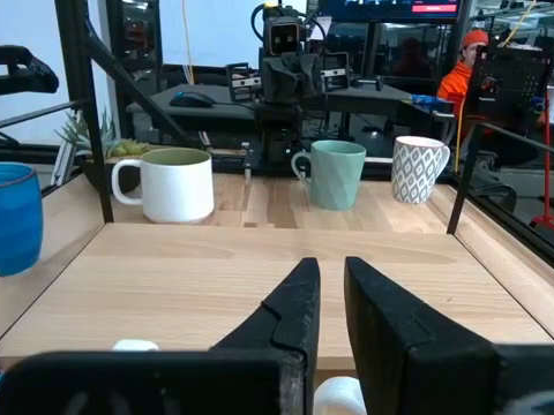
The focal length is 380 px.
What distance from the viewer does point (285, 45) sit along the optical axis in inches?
22.16

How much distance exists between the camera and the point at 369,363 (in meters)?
0.080

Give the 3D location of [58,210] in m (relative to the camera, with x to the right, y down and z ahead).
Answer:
(-0.317, 0.004, 0.561)

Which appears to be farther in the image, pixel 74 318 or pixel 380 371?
pixel 74 318

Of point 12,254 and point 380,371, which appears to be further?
point 12,254

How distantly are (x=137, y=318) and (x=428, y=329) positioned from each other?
0.267m

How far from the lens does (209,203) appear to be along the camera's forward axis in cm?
54.6

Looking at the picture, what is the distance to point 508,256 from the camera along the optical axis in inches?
19.60

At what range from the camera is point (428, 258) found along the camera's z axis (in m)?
0.390

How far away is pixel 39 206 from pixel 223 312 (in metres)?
0.257

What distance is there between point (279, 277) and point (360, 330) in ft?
0.861

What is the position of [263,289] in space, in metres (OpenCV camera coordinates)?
(-0.011, 0.072, 0.328)

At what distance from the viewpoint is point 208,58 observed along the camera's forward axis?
3.037m

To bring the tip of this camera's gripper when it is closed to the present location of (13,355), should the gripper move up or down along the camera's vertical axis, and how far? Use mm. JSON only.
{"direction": "down", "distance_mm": 77}

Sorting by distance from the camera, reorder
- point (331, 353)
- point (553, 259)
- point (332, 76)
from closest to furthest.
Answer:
point (331, 353), point (553, 259), point (332, 76)

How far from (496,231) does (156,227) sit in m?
0.504

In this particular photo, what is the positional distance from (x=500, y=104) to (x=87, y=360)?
2.591 m

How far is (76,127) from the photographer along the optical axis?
0.643 meters

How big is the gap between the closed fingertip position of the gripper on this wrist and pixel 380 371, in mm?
37

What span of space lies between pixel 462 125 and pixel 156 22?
96.25 inches

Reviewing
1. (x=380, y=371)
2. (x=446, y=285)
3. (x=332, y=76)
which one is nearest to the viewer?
(x=380, y=371)

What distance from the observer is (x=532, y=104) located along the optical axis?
216.3cm

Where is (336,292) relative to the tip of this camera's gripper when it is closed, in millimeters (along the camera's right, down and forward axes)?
(36, 56, 219)

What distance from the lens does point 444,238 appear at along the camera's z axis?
0.440 m

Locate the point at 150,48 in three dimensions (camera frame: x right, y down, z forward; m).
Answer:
(-1.040, -1.312, 3.152)

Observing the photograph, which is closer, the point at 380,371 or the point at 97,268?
the point at 380,371

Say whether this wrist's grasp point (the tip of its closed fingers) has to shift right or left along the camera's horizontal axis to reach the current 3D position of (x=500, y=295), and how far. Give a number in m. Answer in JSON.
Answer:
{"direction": "right", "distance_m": 0.187}
